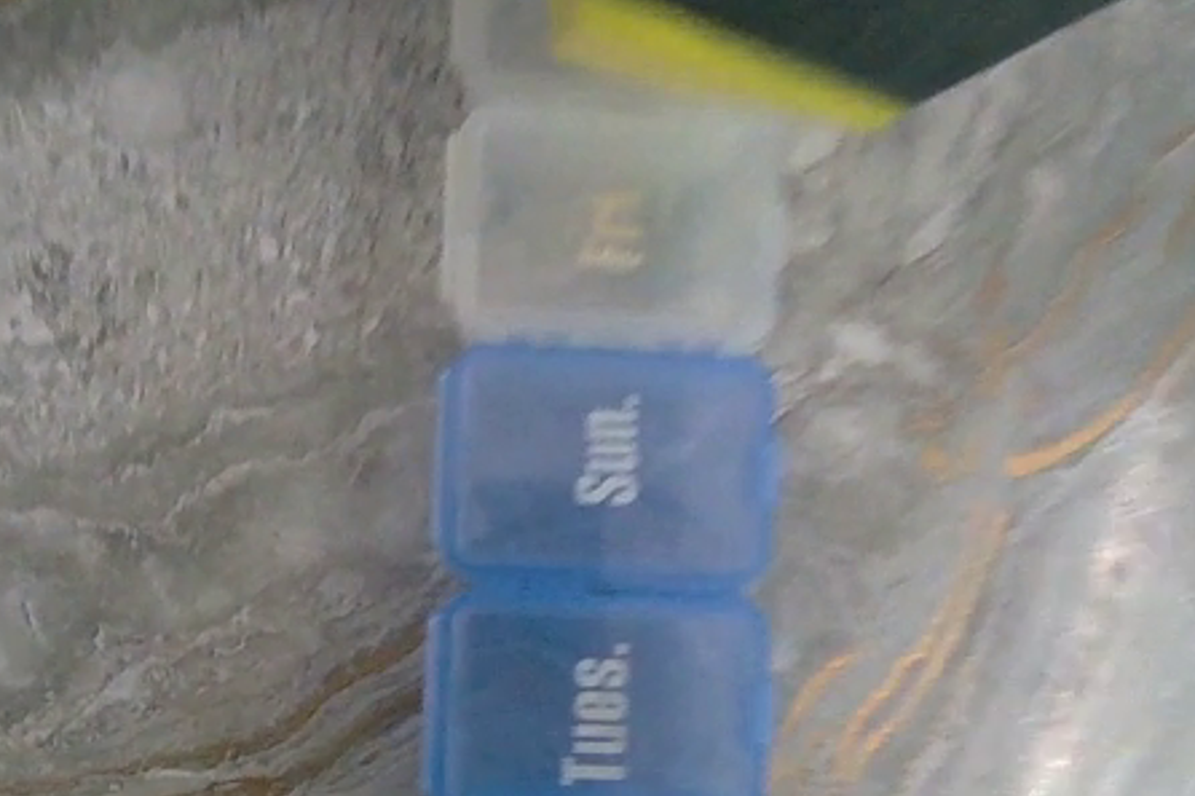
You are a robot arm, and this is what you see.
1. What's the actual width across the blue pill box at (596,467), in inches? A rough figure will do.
Just about 1in.
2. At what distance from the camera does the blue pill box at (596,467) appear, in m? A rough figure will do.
It's roughly 0.12m from the lens.
